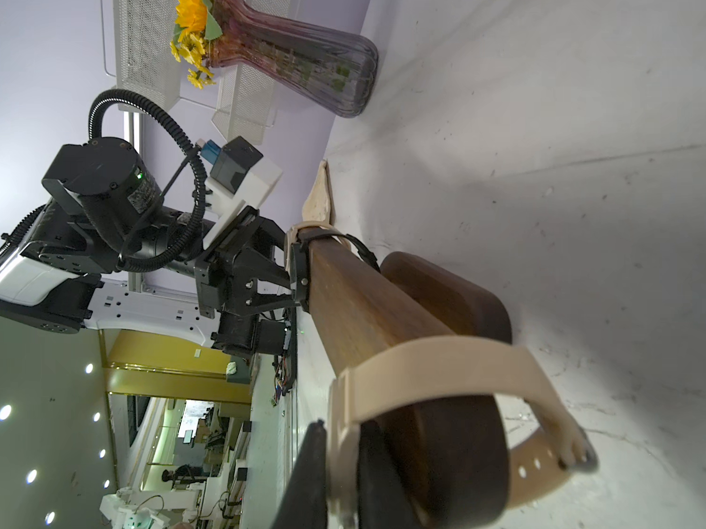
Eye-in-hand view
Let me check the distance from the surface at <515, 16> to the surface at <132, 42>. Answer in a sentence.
The vector from the surface at <515, 16> to the surface at <132, 42> has a length of 602 millimeters.

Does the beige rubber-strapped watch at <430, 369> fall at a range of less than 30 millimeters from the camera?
Nope.

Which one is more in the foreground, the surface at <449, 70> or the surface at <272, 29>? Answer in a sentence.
Of the surface at <272, 29> and the surface at <449, 70>, the one nearer the lens is the surface at <449, 70>.

